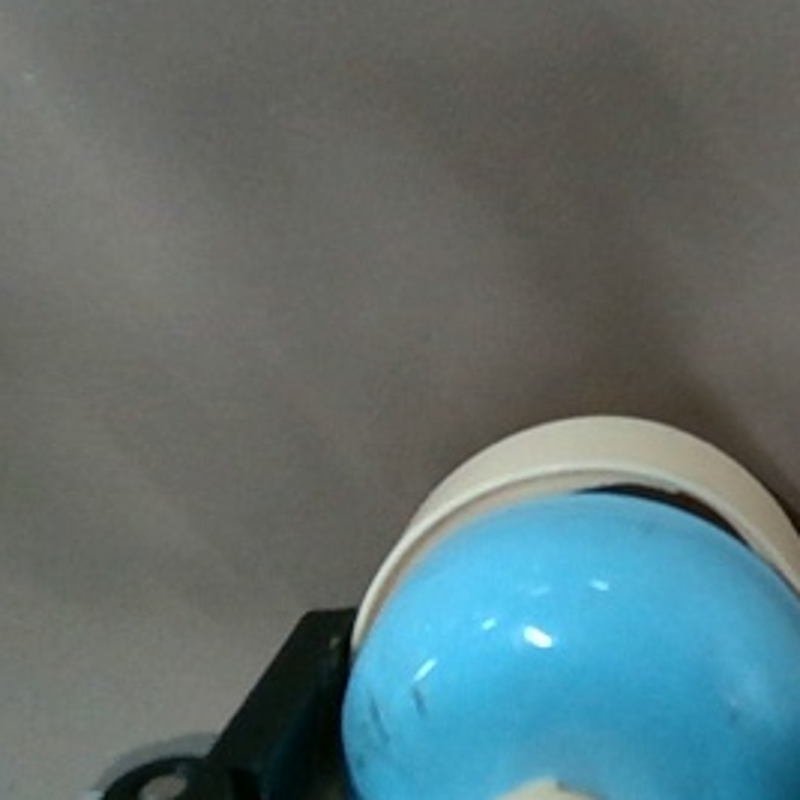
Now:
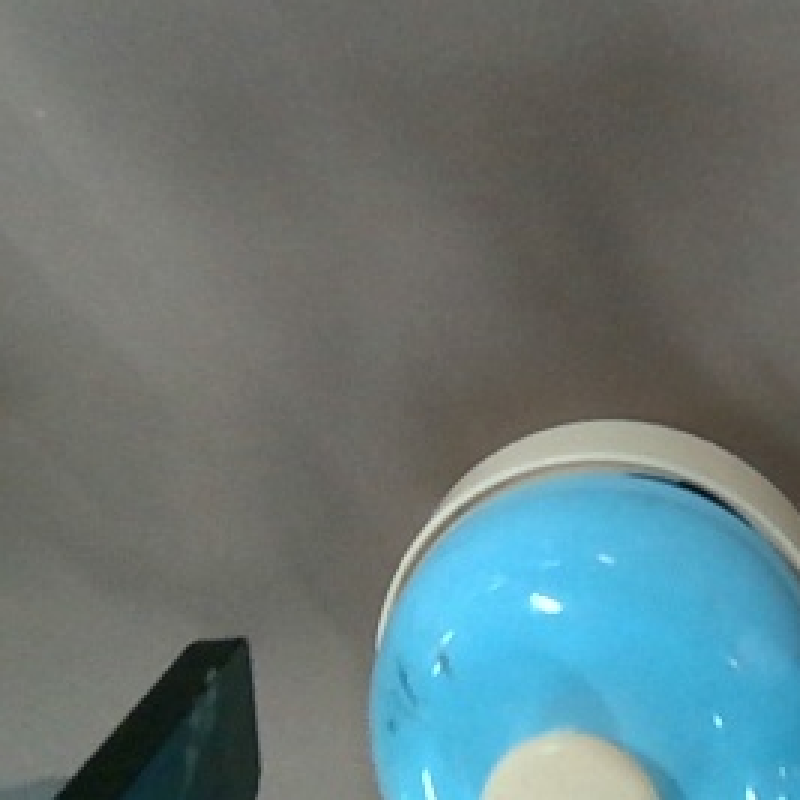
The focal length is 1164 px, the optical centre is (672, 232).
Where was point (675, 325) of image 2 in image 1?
[673, 297]
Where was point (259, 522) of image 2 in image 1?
[250, 494]
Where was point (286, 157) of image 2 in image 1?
[279, 123]
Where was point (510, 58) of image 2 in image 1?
[508, 24]
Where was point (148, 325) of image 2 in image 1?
[138, 293]
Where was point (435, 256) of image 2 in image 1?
[430, 225]
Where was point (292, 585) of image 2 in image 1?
[283, 558]
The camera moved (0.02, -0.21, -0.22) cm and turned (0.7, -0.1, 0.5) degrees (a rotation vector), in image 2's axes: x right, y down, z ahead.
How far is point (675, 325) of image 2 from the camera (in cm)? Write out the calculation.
Match in image 1: (673, 297)
Lens distortion: small
Without the rotation = (673, 297) rotated by (-0.7, 0.1, -0.5) degrees = (676, 311)
Parallax in y = 311 - 325 = -14 px
Pixels from centre = 311 - 232 = 79 px
Depth = (focal length · move down - pixels from centre · move ahead) / parallax = (1164 · (-0.21) - 79 · (-0.22)) / (-14) = (-244.44 - (-17.38)) / (-14) = -227.06 / (-14) = 16.2 cm
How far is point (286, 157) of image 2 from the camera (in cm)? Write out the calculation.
Match in image 1: (279, 123)
Lens distortion: small
Without the rotation = (279, 123) rotated by (-0.7, 0.1, -0.5) degrees = (281, 141)
Parallax in y = 141 - 157 = -16 px
Pixels from centre = 141 - 232 = -91 px
Depth = (focal length · move down - pixels from centre · move ahead) / parallax = (1164 · (-0.21) - (-91) · (-0.22)) / (-16) = (-244.44 - 20.02) / (-16) = -264.46 / (-16) = 16.5 cm
